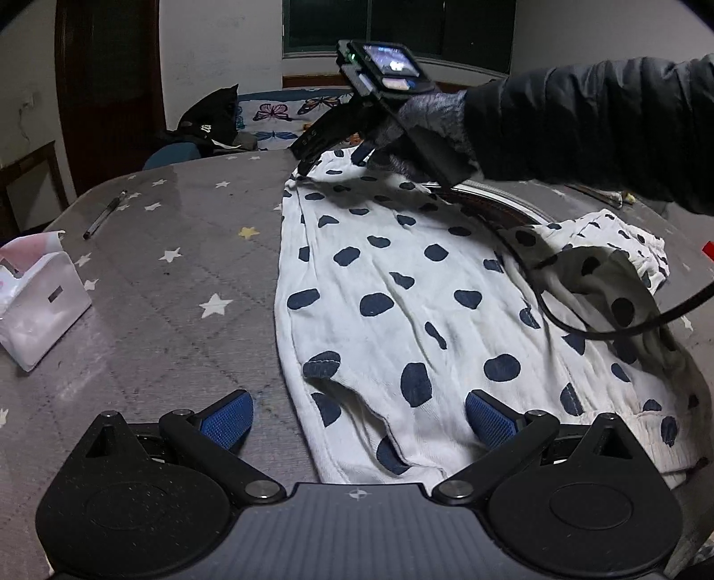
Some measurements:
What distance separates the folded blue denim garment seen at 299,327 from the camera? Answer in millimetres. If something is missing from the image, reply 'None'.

None

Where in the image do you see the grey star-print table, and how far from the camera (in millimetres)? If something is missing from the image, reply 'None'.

156,286, 239mm

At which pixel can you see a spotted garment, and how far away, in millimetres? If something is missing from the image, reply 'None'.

402,321, 192mm

